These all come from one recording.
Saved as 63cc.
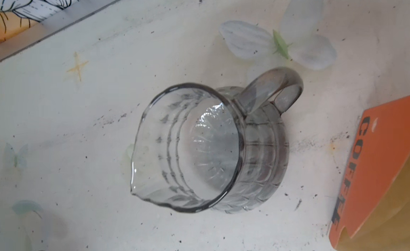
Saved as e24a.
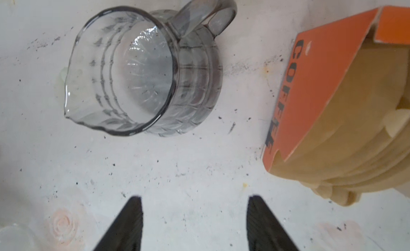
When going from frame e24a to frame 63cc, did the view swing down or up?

Up.

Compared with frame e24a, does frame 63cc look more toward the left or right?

Left.

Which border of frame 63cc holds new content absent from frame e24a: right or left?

Left.

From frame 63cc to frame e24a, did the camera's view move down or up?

Down.

